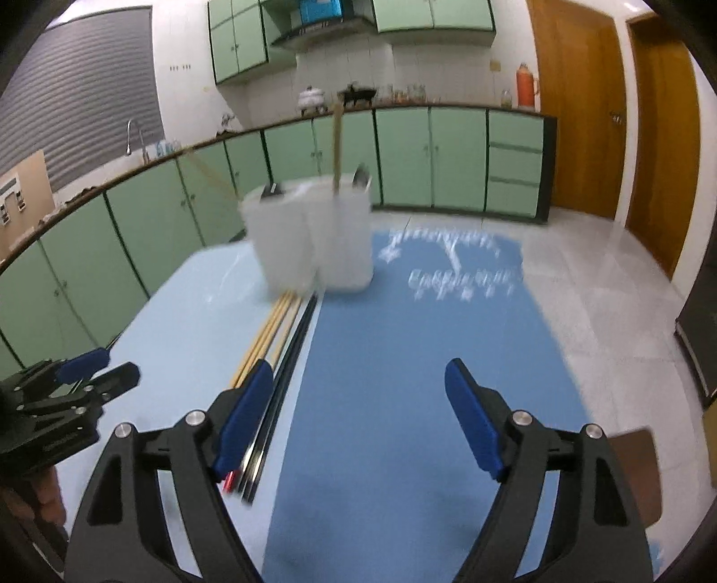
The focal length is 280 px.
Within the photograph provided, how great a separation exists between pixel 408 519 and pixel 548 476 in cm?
10.3

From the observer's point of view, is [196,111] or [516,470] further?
[196,111]

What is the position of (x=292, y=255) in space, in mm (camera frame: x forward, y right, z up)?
(313, -79, 44)

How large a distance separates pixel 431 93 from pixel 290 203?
216.0cm

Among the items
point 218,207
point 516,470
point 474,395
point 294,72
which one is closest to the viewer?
point 516,470

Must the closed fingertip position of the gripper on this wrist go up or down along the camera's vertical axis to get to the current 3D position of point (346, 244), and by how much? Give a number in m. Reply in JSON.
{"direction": "up", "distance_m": 0.089}

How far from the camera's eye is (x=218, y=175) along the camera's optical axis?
60.58 inches

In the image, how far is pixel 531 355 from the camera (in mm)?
216

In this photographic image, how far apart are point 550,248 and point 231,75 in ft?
9.17

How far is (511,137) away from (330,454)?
1821 millimetres

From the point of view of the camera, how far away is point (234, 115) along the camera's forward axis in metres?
2.05

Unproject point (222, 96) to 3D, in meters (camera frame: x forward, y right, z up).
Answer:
(1.851, -1.287, 1.850)

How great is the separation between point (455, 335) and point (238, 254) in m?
0.38

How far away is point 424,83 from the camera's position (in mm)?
1664

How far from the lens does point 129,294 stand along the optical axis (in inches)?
42.76

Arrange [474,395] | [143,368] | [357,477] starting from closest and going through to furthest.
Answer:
[474,395] < [357,477] < [143,368]

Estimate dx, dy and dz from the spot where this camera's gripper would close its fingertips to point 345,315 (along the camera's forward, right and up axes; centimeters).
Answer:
(16.4, -1.6, 1.3)

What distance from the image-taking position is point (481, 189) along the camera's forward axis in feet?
5.21

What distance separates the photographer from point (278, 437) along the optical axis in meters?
0.18

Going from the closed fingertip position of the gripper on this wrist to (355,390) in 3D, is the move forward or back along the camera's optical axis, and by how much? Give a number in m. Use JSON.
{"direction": "forward", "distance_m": 0.087}

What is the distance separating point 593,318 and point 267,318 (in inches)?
48.98

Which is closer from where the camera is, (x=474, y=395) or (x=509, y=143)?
(x=474, y=395)

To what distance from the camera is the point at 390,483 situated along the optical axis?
0.493ft

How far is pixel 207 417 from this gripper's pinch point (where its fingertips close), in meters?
0.08

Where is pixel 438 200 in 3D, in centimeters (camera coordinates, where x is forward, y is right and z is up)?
(175.0, 53.5, 63.3)

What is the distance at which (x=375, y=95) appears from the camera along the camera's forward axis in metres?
1.70

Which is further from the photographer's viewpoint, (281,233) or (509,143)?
(509,143)
